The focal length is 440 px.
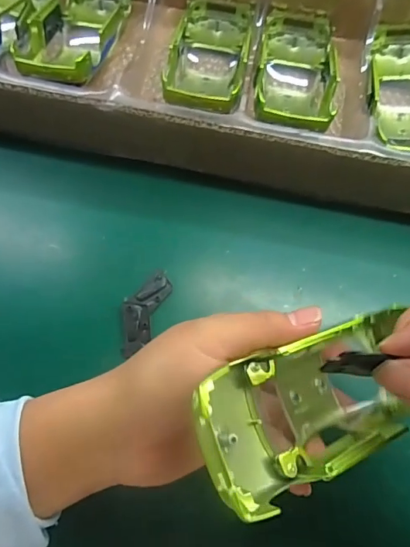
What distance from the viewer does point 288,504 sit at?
29.7 centimetres

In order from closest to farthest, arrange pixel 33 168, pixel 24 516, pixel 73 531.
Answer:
pixel 24 516
pixel 73 531
pixel 33 168

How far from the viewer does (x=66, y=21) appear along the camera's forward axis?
1.115 feet

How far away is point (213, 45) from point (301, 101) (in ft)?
0.273

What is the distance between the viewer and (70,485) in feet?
0.634

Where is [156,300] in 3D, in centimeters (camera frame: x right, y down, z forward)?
(-3.1, 1.7, 28.1)

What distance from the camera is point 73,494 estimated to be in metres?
0.196

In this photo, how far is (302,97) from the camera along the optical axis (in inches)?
13.24

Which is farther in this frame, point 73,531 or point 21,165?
point 21,165

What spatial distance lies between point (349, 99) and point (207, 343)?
248mm

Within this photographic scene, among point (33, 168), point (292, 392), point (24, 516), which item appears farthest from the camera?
point (33, 168)

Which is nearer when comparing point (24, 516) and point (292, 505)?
point (24, 516)

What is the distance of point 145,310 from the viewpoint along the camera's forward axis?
277mm

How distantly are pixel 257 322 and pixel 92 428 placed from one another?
3.24 inches

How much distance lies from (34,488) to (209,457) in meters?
0.087

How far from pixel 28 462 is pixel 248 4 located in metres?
0.352

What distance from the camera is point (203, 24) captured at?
35.9 centimetres

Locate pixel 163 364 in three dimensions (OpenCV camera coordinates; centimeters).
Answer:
(-1.7, 3.7, 18.2)

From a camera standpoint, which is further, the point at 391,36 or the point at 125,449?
the point at 391,36

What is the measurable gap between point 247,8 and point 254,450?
0.328 meters

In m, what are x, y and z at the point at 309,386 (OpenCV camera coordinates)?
(0.050, 0.055, 0.223)

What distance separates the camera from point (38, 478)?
0.616ft

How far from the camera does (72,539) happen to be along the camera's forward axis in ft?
0.949
